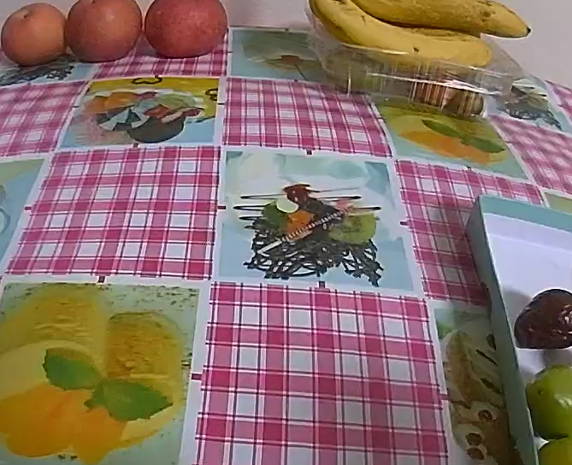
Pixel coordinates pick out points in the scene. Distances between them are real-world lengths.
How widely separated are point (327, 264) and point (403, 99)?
221mm

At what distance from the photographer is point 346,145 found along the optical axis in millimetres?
385

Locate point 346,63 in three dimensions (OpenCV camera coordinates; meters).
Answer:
(0.057, -0.145, 0.432)

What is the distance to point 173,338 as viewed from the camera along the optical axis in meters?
0.256

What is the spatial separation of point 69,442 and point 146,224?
14.7 centimetres

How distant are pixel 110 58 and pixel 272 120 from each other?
19.6 centimetres

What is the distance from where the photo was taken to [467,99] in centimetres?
44.4

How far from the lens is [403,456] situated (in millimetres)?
225

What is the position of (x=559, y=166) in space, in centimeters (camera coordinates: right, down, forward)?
(24.3, -7.6, 42.2)

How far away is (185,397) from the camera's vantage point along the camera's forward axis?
0.233m

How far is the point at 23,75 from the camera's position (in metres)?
0.467

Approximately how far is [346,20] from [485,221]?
191 millimetres

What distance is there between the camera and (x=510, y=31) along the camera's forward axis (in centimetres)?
44.5

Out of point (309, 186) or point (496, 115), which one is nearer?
point (309, 186)

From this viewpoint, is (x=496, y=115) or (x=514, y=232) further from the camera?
(x=496, y=115)

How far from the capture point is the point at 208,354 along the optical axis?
25.2 cm

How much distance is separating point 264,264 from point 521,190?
219mm

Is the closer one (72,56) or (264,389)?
(264,389)

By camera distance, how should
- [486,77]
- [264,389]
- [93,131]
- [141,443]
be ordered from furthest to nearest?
[486,77] > [93,131] > [264,389] > [141,443]

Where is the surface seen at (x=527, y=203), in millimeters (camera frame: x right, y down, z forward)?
(162, -30, 329)

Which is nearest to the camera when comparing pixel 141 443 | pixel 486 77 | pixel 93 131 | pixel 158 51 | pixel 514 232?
pixel 141 443

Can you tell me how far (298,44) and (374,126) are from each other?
17.7 centimetres

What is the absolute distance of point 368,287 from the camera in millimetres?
296
